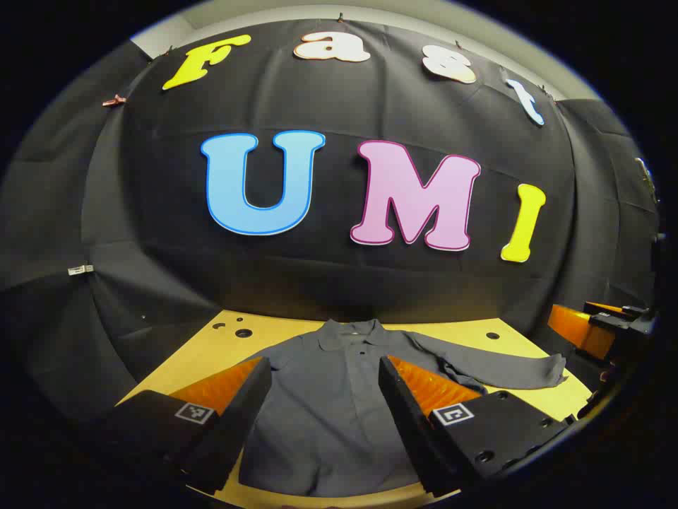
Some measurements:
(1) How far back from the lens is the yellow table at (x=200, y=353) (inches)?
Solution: 17.6 inches
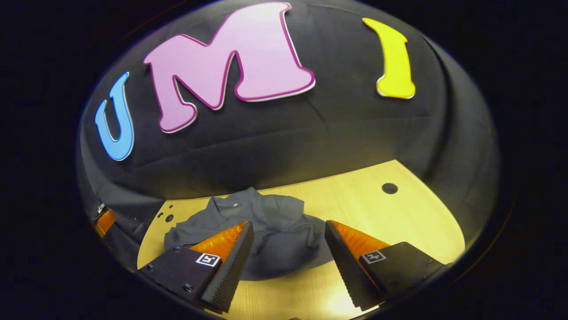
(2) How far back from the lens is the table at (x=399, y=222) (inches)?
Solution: 9.1 inches
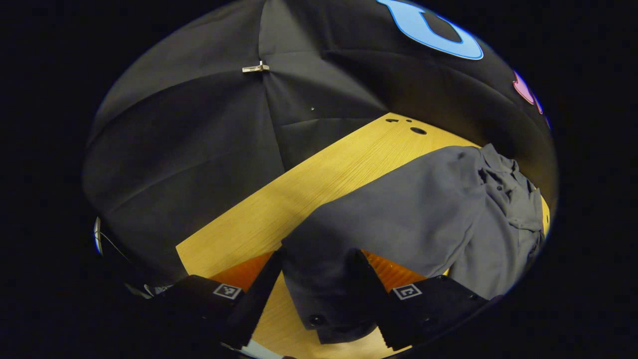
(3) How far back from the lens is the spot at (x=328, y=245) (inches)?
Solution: 5.9 inches
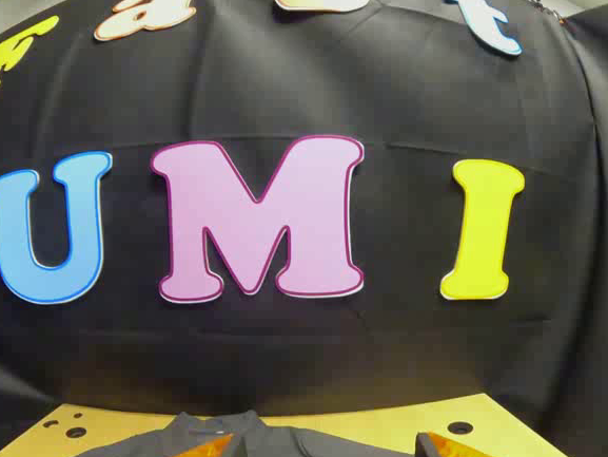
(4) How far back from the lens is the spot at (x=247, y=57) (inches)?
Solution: 21.9 inches
